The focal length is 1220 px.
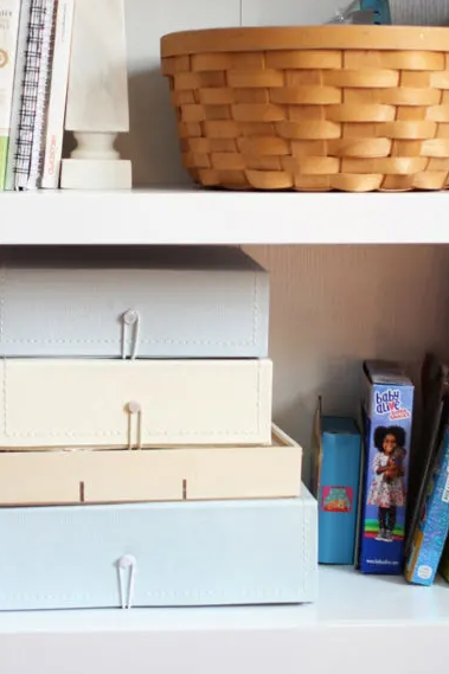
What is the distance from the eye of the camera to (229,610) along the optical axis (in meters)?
1.27

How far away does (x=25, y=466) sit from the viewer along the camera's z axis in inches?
48.5

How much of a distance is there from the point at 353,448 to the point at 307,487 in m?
0.11

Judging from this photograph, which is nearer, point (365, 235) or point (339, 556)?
point (365, 235)

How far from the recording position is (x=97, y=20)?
1255mm

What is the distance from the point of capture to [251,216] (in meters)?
1.18

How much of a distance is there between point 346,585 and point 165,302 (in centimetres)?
38

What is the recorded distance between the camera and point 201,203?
1171mm

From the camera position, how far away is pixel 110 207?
116 centimetres

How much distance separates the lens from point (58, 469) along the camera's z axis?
48.7 inches

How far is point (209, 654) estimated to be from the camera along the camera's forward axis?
4.07ft

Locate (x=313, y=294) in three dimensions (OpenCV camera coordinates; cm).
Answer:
(11, -5, 153)

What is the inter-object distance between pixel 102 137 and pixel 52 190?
10 centimetres

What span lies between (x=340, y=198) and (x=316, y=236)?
0.04m

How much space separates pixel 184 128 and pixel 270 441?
0.34m

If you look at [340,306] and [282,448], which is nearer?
[282,448]

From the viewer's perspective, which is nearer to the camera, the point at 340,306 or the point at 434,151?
the point at 434,151

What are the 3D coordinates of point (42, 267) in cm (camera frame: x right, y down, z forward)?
(-19, -7, 123)

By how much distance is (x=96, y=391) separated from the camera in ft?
4.06

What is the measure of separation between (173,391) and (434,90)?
0.40 m

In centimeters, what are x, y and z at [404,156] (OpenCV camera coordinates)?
(18, -18, 119)
